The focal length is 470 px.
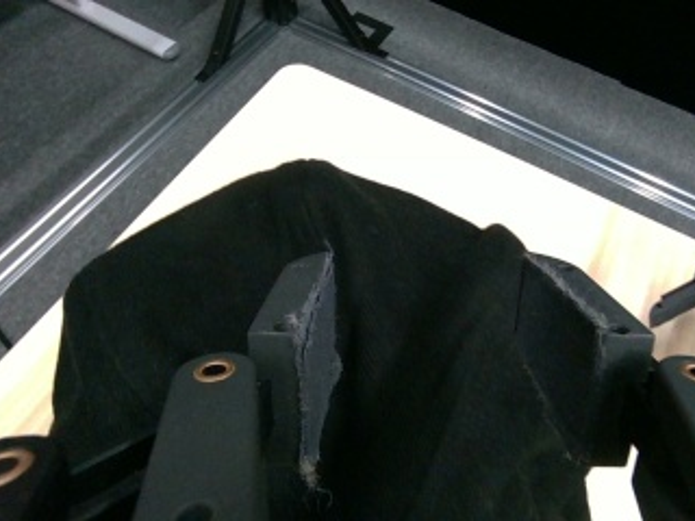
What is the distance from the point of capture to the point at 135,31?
1.496 meters

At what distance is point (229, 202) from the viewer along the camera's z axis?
0.183 meters

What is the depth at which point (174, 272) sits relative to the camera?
0.556ft

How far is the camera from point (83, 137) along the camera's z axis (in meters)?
1.345

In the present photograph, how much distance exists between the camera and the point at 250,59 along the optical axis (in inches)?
58.96

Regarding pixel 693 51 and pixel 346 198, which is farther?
pixel 693 51

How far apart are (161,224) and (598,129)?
1507 mm

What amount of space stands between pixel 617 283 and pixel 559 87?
1253 mm

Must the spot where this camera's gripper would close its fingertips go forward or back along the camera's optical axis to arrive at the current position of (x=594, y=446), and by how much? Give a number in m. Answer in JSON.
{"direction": "back", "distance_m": 0.039}

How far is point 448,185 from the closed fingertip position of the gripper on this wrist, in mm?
376

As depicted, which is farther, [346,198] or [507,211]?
[507,211]

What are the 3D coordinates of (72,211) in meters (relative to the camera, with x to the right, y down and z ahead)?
(-0.684, -0.122, 1.236)

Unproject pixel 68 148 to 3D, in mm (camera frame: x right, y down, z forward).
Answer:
(-745, -301, 1325)

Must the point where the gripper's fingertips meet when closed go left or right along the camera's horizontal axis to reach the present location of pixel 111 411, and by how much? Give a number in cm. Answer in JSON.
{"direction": "left", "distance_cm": 8.9}

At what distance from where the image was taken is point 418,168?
0.479m

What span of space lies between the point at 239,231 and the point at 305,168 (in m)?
0.034

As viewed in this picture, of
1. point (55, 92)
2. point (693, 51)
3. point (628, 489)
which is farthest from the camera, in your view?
point (55, 92)

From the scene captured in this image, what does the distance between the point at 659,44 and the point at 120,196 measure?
1.469 metres

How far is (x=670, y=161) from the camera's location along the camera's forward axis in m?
1.320

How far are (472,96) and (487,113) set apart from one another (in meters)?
0.077

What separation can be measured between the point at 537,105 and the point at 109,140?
1.249 meters

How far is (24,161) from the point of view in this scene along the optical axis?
4.267 ft

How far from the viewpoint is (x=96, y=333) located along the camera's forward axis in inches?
6.30

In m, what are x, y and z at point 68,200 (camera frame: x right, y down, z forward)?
(-0.701, -0.151, 1.247)

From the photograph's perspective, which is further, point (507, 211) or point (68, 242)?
point (68, 242)

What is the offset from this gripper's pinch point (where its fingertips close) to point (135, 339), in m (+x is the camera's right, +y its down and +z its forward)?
(-0.086, 0.018, 0.043)

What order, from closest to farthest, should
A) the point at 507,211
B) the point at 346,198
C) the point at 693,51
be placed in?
1. the point at 346,198
2. the point at 507,211
3. the point at 693,51
